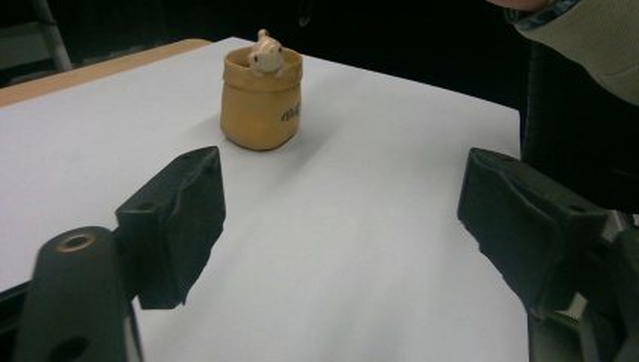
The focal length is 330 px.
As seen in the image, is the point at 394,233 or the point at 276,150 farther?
the point at 276,150

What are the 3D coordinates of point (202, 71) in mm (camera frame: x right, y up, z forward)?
(-167, 157, 472)

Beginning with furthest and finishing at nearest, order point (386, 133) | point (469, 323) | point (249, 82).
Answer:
point (386, 133) > point (249, 82) > point (469, 323)

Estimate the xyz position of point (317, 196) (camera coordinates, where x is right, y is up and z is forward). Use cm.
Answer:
(-0.1, -1.4, 27.2)

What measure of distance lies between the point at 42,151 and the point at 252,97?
0.191 meters

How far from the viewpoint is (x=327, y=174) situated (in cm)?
30.0

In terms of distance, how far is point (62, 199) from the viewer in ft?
0.789

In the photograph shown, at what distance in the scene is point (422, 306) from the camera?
0.651ft

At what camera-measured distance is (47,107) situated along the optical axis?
34.4cm

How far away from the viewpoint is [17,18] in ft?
4.399

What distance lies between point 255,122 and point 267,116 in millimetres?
12

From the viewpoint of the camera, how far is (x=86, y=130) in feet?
1.043

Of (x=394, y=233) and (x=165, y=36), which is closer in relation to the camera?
(x=394, y=233)

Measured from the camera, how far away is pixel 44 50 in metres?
1.423

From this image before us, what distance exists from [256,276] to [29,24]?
1.777 metres

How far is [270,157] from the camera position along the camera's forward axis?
31.2cm

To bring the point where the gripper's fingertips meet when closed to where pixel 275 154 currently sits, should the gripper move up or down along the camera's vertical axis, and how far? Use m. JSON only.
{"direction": "up", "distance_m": 0.032}

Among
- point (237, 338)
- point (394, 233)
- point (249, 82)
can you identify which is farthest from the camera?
point (249, 82)

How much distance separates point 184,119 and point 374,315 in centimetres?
28.2

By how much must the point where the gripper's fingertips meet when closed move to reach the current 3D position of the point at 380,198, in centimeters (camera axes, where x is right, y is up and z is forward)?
(4.3, -0.9, 16.7)

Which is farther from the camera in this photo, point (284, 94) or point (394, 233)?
point (284, 94)

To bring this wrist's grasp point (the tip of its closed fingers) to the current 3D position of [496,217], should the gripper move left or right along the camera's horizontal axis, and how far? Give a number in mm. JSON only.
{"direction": "right", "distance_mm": 35}

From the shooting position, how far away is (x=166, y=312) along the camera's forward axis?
0.180m

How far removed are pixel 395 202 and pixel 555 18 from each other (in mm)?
177

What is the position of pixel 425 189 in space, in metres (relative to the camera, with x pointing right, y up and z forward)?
(0.098, -0.008, 0.296)

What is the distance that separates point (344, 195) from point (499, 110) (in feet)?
1.056

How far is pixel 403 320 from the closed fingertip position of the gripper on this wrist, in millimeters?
115
